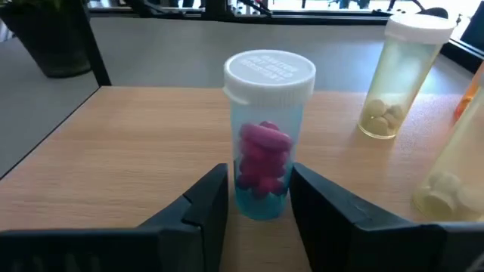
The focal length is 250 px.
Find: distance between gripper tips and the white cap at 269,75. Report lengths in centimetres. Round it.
5 cm
